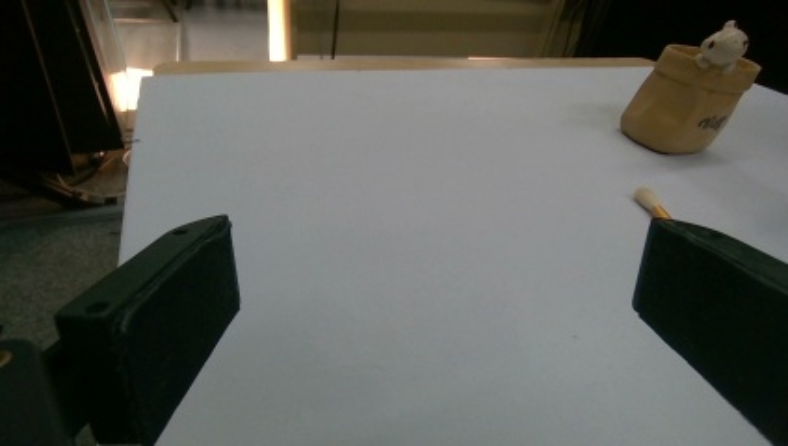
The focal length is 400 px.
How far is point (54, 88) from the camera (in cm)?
109.4
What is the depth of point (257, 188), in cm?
24.5
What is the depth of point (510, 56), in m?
1.90
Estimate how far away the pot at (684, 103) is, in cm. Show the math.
True size ≈ 7.6 cm
Opposite edges: (656, 62), (731, 114)
Size in the image = √((731 − 656)² + (114 − 62)²) = 91 px
Distance = focal length × true size / size in the image = 400 × 7.6 / 91 = 33.4 cm
